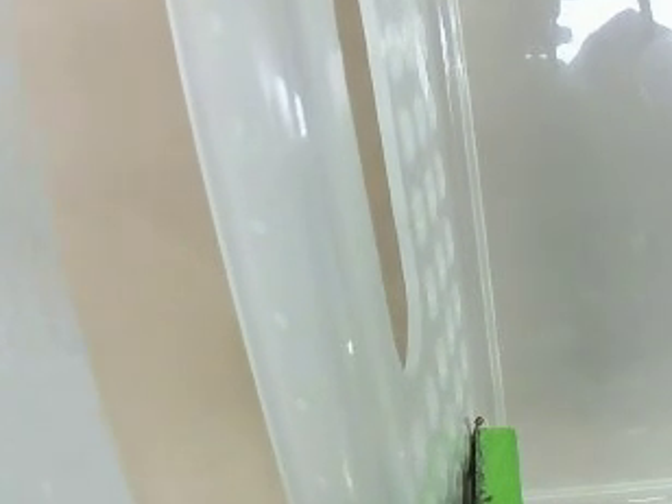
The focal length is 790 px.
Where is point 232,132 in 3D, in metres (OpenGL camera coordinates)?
(-0.010, 0.012, -0.076)

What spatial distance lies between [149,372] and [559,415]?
10.6 cm

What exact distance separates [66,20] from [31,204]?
0.05m

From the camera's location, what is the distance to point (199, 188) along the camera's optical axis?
0.18 metres

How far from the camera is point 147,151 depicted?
7.10 inches

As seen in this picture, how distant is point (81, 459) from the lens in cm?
22.7

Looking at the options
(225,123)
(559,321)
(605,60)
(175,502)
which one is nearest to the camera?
(225,123)

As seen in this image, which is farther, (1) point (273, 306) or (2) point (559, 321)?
(2) point (559, 321)

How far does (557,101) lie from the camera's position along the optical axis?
151mm

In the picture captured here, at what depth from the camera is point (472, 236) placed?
0.546 feet

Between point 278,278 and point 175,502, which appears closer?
point 278,278

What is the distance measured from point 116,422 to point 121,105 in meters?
0.09

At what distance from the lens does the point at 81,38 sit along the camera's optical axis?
0.572ft

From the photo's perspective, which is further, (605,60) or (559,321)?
(559,321)

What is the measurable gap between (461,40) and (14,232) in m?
0.13

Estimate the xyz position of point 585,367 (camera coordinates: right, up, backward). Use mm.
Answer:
(56, -26, -171)

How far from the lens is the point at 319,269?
0.08 metres

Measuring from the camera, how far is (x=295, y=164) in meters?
0.08

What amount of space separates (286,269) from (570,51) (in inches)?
3.66

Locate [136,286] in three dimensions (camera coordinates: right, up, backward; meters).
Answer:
(-0.051, -0.009, -0.196)

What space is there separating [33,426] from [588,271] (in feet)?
0.55

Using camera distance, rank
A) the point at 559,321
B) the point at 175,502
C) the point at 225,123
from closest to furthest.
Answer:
the point at 225,123 < the point at 559,321 < the point at 175,502

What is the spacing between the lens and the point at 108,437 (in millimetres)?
220
